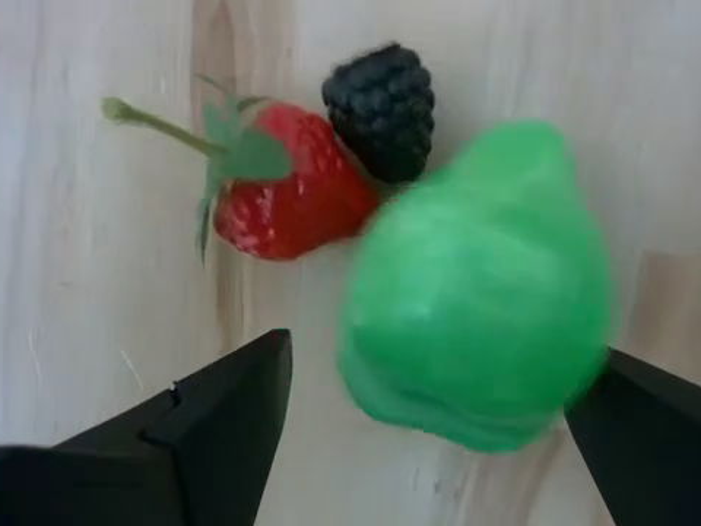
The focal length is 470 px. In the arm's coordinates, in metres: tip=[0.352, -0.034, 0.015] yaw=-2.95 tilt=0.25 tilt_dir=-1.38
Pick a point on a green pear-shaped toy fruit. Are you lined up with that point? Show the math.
Green pear-shaped toy fruit: pixel (475, 316)
Spot straight below the gripper: (424, 350)
Error right in the image ≈ 0.005 m
Error up in the image ≈ 0.015 m
Image right, in the arm's axes = (cos(yaw), sin(yaw)) = (cos(-2.95), sin(-2.95)) = (-0.982, -0.190)
Image up, in the arm's axes = (-sin(yaw), cos(yaw)) = (0.190, -0.982)
Move = error right × image right + error up × image up = 0.005 × (-0.982, -0.190) + 0.015 × (0.190, -0.982) = (-0.002, -0.016) m
New position = tip + move = (0.352, -0.034) + (-0.002, -0.016) = (0.350, -0.050) m
Length of the move = √((-0.002)² + (-0.016)²) = 0.016 m
Lined up (within 0.02 m)? 0.016 < 0.02, so yes
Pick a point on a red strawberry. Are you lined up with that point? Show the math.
Red strawberry: pixel (284, 216)
Spot straight below the gripper: (424, 350)
Error right in the image ≈ -0.029 m
Error up in the image ≈ 0.031 m
Image right, in the arm's axes = (cos(yaw), sin(yaw)) = (cos(-2.95), sin(-2.95)) = (-0.982, -0.190)
Image up, in the arm's axes = (-sin(yaw), cos(yaw)) = (0.190, -0.982)
Move = error right × image right + error up × image up = -0.029 × (-0.982, -0.190) + 0.031 × (0.190, -0.982) = (0.034, -0.025) m
New position = tip + move = (0.352, -0.034) + (0.034, -0.025) = (0.386, -0.059) m
Length of the move = √(0.034² + (-0.025)²) = 0.042 m
Lined up (within 0.02 m)? 0.042 ≥ 0.02, so no
